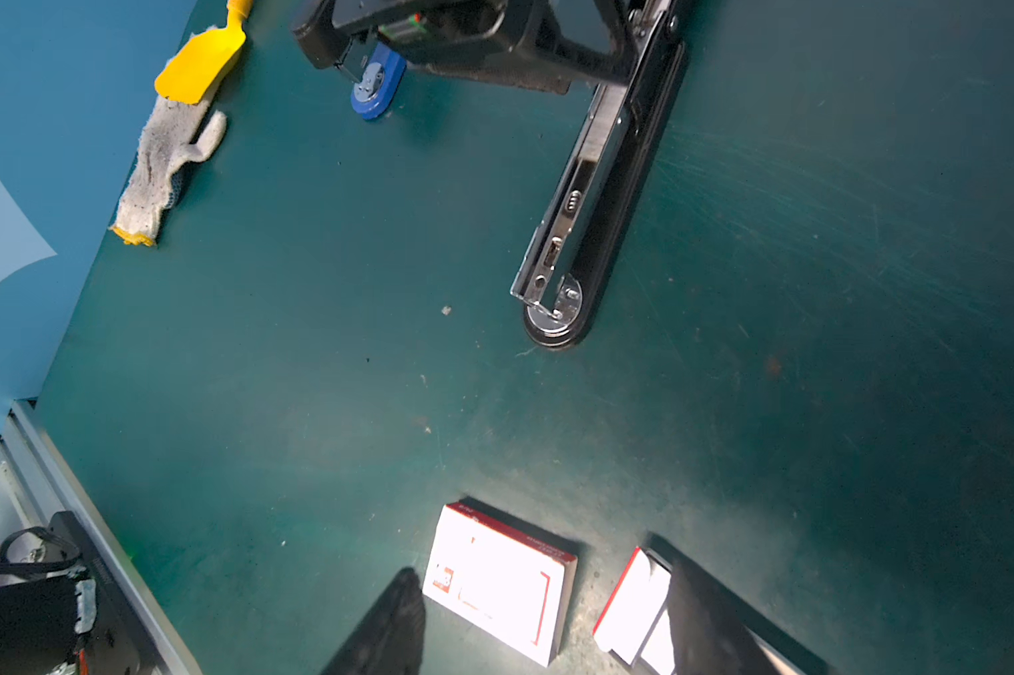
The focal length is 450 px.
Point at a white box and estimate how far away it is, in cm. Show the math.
Position in the image: (500, 577)
Edge pixels: (478, 626), (522, 533)
Span in the image = √((522 − 478)² + (626 − 533)²) = 103 px
Real span ≈ 4.3 cm
Distance = focal length × real span ÷ span in the image = 450 × 4.3 ÷ 103 = 18.8 cm
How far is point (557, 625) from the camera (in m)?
0.186
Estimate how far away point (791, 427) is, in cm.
17.0
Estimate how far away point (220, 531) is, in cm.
30.9
